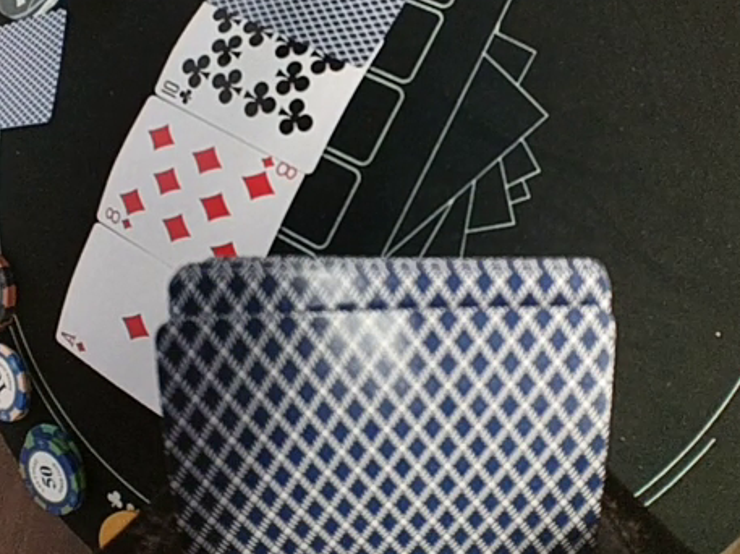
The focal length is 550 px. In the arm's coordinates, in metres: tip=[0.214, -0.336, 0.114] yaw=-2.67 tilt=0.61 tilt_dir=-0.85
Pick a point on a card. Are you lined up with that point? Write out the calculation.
Card: at (193, 195)
Spot straight below the gripper: (395, 481)
Error right in the picture: about -0.101 m
Error up in the picture: about 0.073 m
Picture right, in the arm's axes = (cos(yaw), sin(yaw)) = (cos(-2.67), sin(-2.67)) = (-0.891, -0.454)
Picture up, in the arm's axes = (-sin(yaw), cos(yaw)) = (0.454, -0.891)
Move = error right * picture right + error up * picture up = -0.101 * (-0.891, -0.454) + 0.073 * (0.454, -0.891) = (0.123, -0.019) m
Goal = tip + move = (0.214, -0.336) + (0.123, -0.019) = (0.337, -0.355) m
Length of the move = sqrt(0.123^2 + (-0.019)^2) = 0.124 m
Lined up (within 0.02 m)? 0.124 >= 0.02, so no
